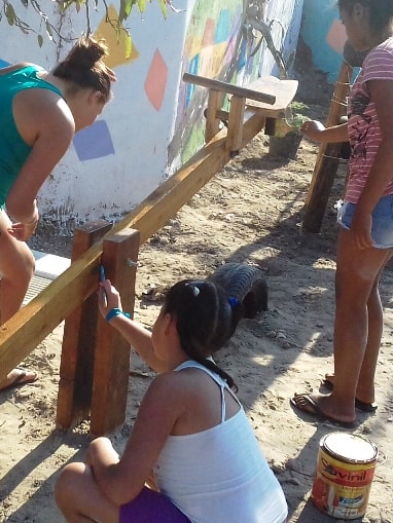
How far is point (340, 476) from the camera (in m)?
2.969
